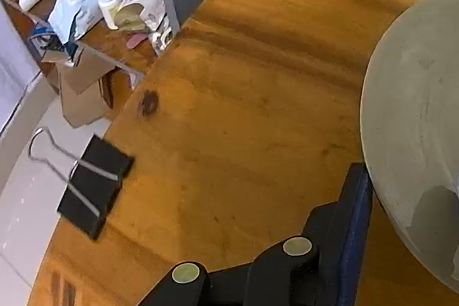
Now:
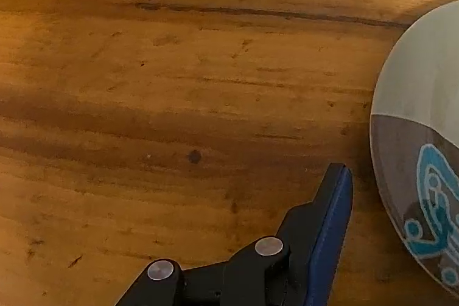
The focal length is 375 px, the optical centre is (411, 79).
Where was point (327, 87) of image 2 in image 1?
out of view
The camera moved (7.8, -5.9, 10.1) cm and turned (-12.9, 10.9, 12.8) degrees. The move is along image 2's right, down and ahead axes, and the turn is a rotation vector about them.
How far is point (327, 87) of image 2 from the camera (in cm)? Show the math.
Same point in image 1: out of view, so can't triangulate
Depth ≈ 15.3 cm
